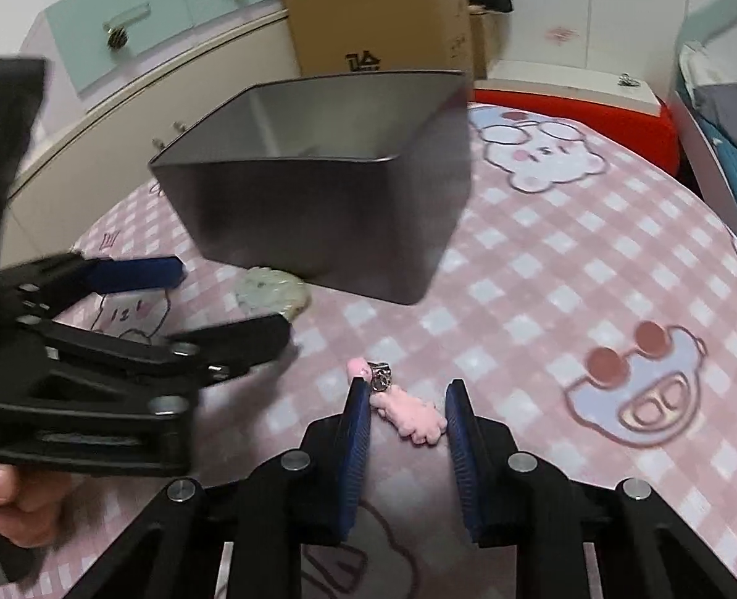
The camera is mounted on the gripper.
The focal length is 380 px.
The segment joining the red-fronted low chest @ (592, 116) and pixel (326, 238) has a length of fifty inches.
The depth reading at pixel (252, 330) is five inches.
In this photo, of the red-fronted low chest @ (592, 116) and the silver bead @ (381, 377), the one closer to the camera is the silver bead.
